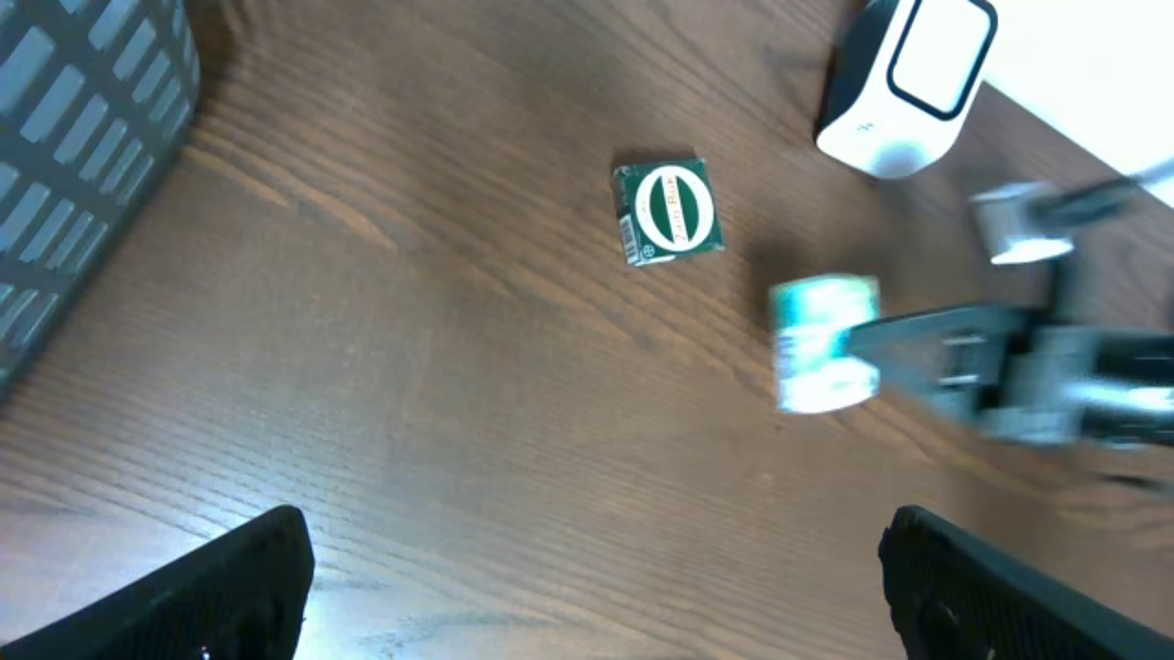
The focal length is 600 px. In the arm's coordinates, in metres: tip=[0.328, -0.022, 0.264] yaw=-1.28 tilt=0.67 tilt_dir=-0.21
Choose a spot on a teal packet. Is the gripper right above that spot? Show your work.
Teal packet: pixel (826, 303)
Spot straight below the gripper: (421, 437)
Gap right in the image ~ 0.197 m
Gap up in the image ~ 0.077 m
Image right, in the arm's axes = (cos(yaw), sin(yaw)) = (cos(-1.28), sin(-1.28)) = (0.287, -0.958)
Image up, in the arm's axes = (-sin(yaw), cos(yaw)) = (0.958, 0.287)
Move = gap right * image right + gap up * image up = 0.197 * (0.287, -0.958) + 0.077 * (0.958, 0.287) = (0.130, -0.167) m
Target = tip + move = (0.328, -0.022) + (0.130, -0.167) = (0.458, -0.189) m
Length of the move = sqrt(0.130**2 + (-0.167)**2) = 0.212 m
Lined up (within 0.02 m)? 0.212 >= 0.02, so no
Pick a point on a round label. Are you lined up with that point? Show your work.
Round label: pixel (674, 200)
Spot straight below the gripper: (421, 437)
Gap right in the image ~ 0.151 m
Gap up in the image ~ 0.155 m
Image right, in the arm's axes = (cos(yaw), sin(yaw)) = (cos(-1.28), sin(-1.28)) = (0.287, -0.958)
Image up, in the arm's axes = (-sin(yaw), cos(yaw)) = (0.958, 0.287)
Move = gap right * image right + gap up * image up = 0.151 * (0.287, -0.958) + 0.155 * (0.958, 0.287) = (0.192, -0.100) m
Target = tip + move = (0.328, -0.022) + (0.192, -0.100) = (0.520, -0.122) m
Length of the move = sqrt(0.192**2 + (-0.100)**2) = 0.216 m
Lined up (within 0.02 m)? 0.216 >= 0.02, so no
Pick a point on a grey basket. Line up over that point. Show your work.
Grey basket: pixel (99, 61)
Spot straight below the gripper: (421, 437)
Gap right in the image ~ -0.124 m
Gap up in the image ~ 0.134 m
Image right, in the arm's axes = (cos(yaw), sin(yaw)) = (cos(-1.28), sin(-1.28)) = (0.287, -0.958)
Image up, in the arm's axes = (-sin(yaw), cos(yaw)) = (0.958, 0.287)
Move = gap right * image right + gap up * image up = -0.124 * (0.287, -0.958) + 0.134 * (0.958, 0.287) = (0.093, 0.157) m
Target = tip + move = (0.328, -0.022) + (0.093, 0.157) = (0.421, 0.135) m
Length of the move = sqrt(0.093**2 + 0.157**2) = 0.182 m
Lined up before moving (within 0.02 m)? 0.182 >= 0.02, so no
